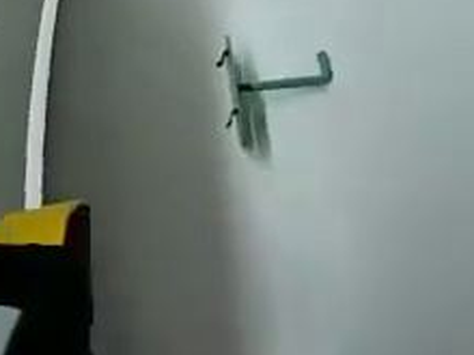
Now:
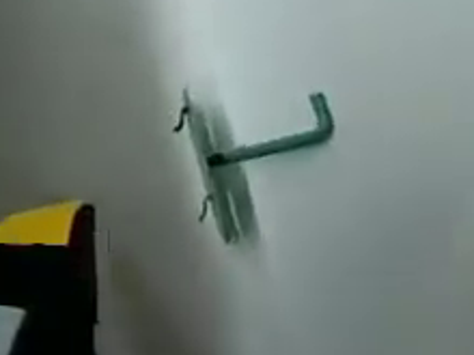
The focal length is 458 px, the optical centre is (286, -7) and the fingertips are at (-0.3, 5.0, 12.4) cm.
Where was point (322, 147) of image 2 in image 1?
[324, 89]
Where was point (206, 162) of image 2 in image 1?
[236, 88]
